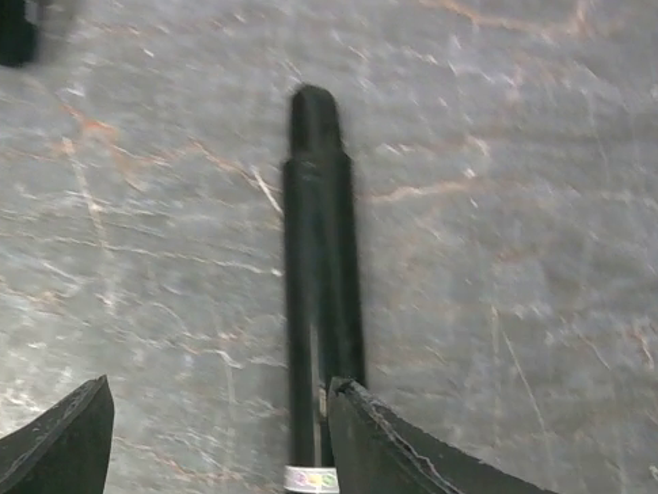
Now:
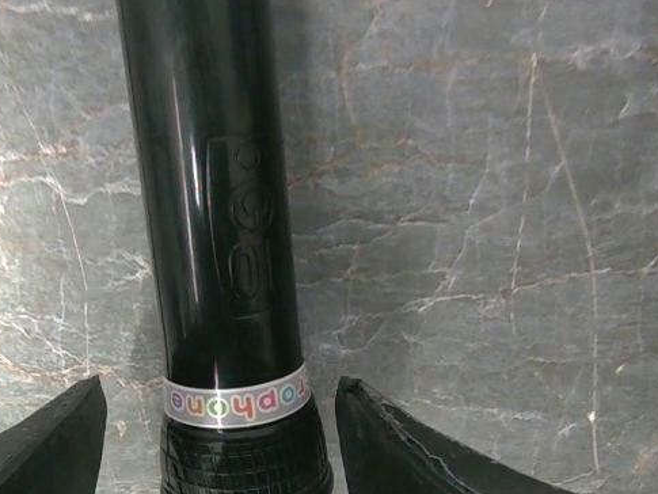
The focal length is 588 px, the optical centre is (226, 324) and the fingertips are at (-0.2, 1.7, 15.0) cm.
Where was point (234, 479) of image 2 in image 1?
out of view
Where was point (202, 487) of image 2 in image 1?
out of view
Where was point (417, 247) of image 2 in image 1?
[435, 410]
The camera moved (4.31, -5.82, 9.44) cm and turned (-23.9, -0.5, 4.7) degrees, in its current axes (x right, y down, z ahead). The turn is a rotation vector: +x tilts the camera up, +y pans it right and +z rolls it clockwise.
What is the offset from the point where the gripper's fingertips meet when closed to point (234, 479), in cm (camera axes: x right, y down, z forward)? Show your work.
In image 1: out of view, so can't triangulate
Depth by eye ≈ 13.5 cm
Right of the camera = (x - centre x) · depth / focal length = (234 - 226) · 13.5 / 588 = 0.2 cm
Down from the camera = (y - centre y) · depth / focal length = (479 - 324) · 13.5 / 588 = 3.6 cm
From the fingertips = (right, down, depth) - fingertips = (0.2, 3.6, 13.5) - (-0.2, 1.7, 15.0) = (0.4, 1.9, -1.5) cm
Between the fingers? yes
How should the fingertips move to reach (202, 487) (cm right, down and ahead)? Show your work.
In image 1: out of view, so can't triangulate
Depth by eye ≈ 13.7 cm
Right of the camera = (x - centre x) · depth / focal length = (202 - 226) · 13.7 / 588 = -0.6 cm
Down from the camera = (y - centre y) · depth / focal length = (487 - 324) · 13.7 / 588 = 3.8 cm
From the fingertips = (right, down, depth) - fingertips = (-0.6, 3.8, 13.7) - (-0.2, 1.7, 15.0) = (-0.4, 2.1, -1.3) cm
Between the fingers? yes
